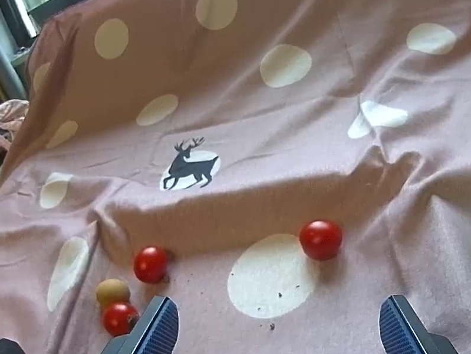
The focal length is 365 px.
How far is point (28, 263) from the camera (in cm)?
31.5
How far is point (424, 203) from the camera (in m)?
0.23
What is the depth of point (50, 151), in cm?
49.6
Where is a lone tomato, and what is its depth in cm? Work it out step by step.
Location: (320, 239)
Endpoints: (299, 241), (342, 241)
Span in pixels = 342 - 299 = 43 px
True span ~ 2.9 cm
Depth = focal length * true span / span in pixels = 365 * 2.9 / 43 = 24.6 cm
